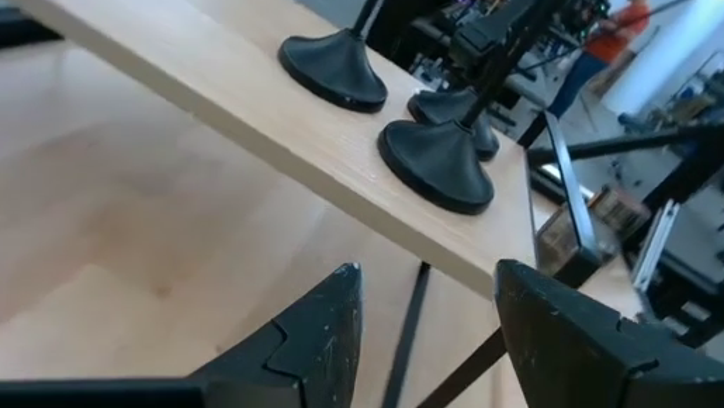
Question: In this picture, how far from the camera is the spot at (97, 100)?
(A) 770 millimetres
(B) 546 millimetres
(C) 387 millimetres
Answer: C

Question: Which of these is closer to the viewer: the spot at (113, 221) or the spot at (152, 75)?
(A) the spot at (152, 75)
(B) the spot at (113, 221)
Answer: A

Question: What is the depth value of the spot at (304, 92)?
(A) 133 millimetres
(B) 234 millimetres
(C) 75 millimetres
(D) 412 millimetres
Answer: B

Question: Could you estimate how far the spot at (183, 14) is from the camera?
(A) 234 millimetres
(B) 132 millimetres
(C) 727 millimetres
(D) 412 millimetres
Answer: A

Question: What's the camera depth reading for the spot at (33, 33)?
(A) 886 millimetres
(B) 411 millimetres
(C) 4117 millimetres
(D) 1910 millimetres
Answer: B

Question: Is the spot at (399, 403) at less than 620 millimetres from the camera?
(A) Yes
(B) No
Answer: A

